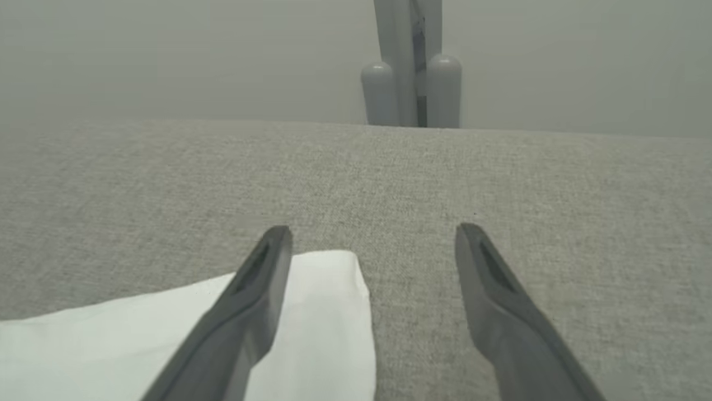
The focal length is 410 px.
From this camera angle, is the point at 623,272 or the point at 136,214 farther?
the point at 136,214

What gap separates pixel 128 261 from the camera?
0.155 metres

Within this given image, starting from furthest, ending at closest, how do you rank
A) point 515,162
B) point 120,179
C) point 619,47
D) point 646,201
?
1. point 619,47
2. point 120,179
3. point 515,162
4. point 646,201

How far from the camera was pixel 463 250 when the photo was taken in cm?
9.9

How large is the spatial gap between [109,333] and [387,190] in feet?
0.351

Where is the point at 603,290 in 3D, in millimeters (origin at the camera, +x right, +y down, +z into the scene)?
(71, 26, 114)

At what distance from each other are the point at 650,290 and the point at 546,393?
0.073 m

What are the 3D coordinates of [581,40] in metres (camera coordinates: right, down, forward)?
(0.219, -0.157, 0.387)

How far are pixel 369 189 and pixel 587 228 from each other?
7.9 cm

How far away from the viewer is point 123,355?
0.124m

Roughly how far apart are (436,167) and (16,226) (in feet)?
0.617

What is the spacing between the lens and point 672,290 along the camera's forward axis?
11.1 centimetres

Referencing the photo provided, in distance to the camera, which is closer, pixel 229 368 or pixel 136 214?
pixel 229 368

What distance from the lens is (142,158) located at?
21.1 cm

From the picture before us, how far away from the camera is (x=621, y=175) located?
14.8 cm

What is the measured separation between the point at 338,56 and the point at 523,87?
0.209 metres

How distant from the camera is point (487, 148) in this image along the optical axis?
172mm

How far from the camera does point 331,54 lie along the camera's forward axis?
1.518 feet

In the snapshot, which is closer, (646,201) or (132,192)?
(646,201)

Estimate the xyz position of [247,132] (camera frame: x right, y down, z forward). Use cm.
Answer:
(-5.7, -3.6, 21.5)

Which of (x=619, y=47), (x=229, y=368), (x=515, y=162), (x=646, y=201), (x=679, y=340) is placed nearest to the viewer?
(x=229, y=368)

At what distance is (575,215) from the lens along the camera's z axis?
137 mm

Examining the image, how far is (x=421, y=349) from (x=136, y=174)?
0.162 metres
